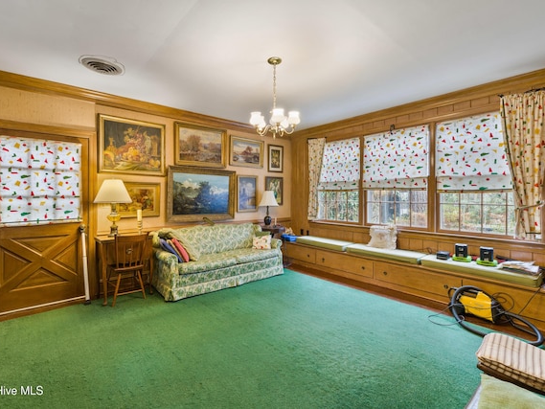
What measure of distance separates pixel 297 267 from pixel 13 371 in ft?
13.8

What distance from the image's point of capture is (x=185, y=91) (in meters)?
3.79

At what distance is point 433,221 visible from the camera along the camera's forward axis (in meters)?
4.33

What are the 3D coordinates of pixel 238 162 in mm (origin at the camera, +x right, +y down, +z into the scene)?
(-684, -827, 5476)

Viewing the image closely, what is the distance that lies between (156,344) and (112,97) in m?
3.32

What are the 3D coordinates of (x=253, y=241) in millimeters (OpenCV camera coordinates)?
(-352, 674, 5038)

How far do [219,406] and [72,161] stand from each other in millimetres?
3471

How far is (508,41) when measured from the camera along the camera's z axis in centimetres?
269

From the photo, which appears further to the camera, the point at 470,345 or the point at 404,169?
the point at 404,169

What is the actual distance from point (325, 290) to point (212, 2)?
3.66m

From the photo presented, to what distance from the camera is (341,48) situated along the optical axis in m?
2.73

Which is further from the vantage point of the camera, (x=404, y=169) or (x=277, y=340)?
(x=404, y=169)

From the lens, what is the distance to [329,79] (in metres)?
3.45

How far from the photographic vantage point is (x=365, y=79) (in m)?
3.47

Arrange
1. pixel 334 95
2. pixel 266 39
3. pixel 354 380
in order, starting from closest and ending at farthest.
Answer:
pixel 354 380, pixel 266 39, pixel 334 95

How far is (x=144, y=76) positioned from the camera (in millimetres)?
3294

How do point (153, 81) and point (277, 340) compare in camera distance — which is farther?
point (153, 81)

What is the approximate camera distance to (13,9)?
81.7 inches

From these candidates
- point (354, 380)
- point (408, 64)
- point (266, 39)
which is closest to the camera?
point (354, 380)

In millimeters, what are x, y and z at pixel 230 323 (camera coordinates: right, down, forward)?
(-464, 1296, 3041)

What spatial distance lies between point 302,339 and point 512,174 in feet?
10.5

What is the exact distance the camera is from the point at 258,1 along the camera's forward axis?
2037 millimetres

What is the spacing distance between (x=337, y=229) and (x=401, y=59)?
128 inches
